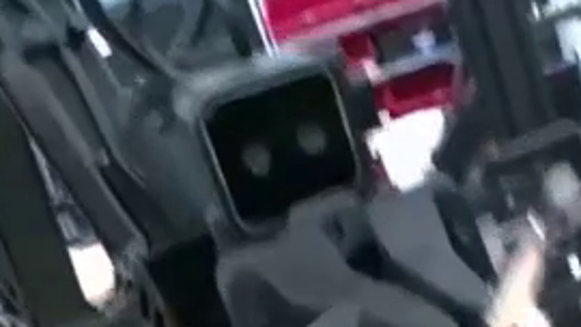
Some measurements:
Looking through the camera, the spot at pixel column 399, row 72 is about 395 centimetres away.
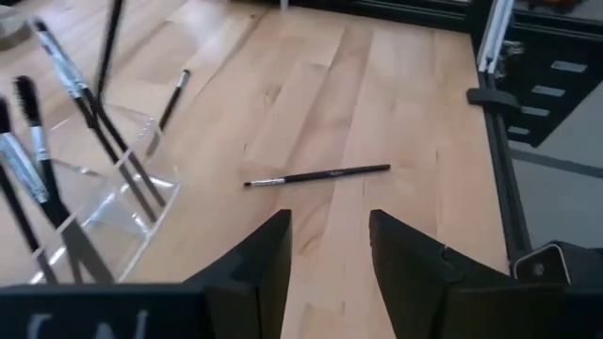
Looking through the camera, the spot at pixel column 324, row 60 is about 42 centimetres away.
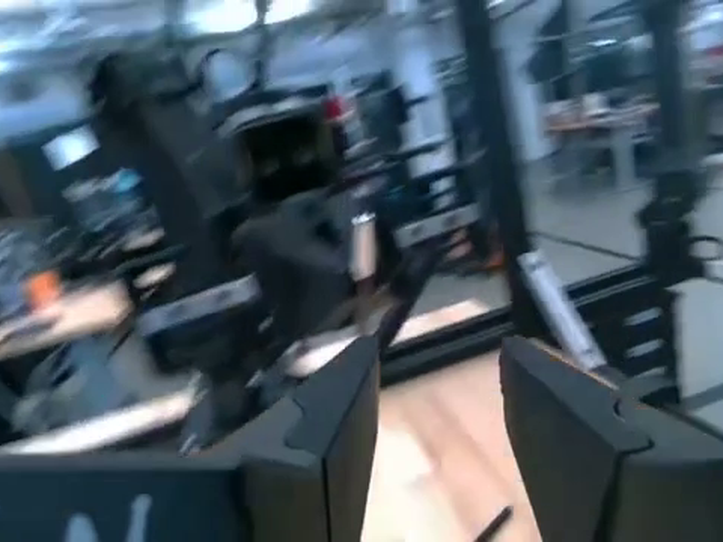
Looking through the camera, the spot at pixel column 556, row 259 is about 329 centimetres away.
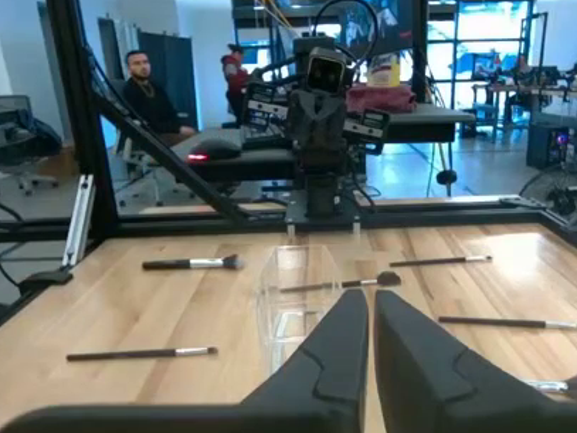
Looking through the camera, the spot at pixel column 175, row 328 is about 49 centimetres away.
